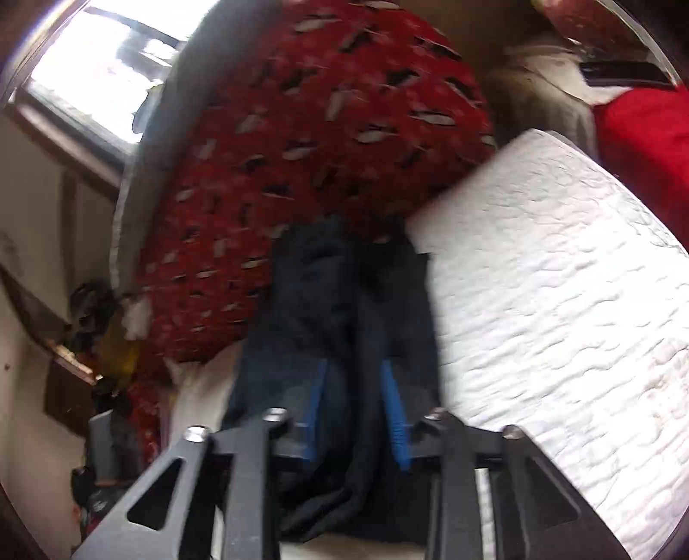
The actual distance between the point at (325, 210) and the point at (290, 190) is close to 58 millimeters.
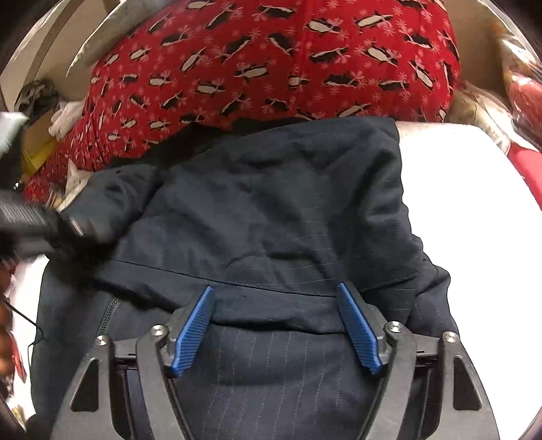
The actual distance between the red penguin-print pillow seen at (270, 57) and the point at (327, 324) is close to 353 millimeters.
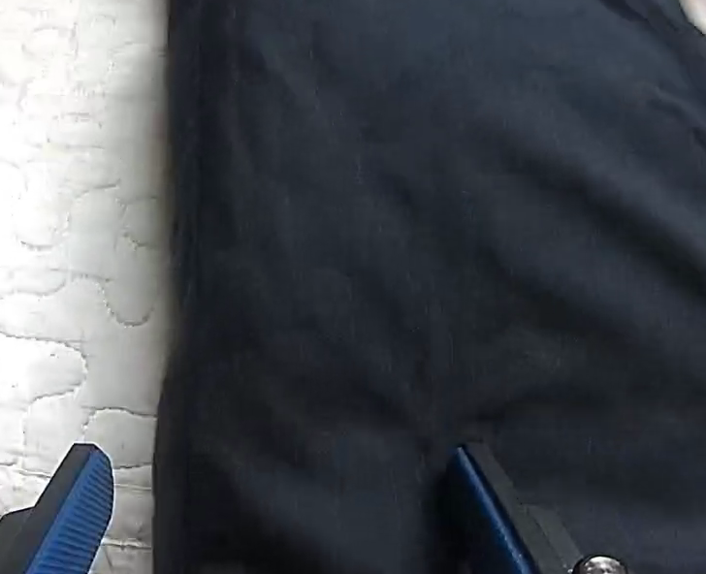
The actual distance between the point at (130, 400) and the dark navy garment seen at (463, 204) is close to 93 millimeters.
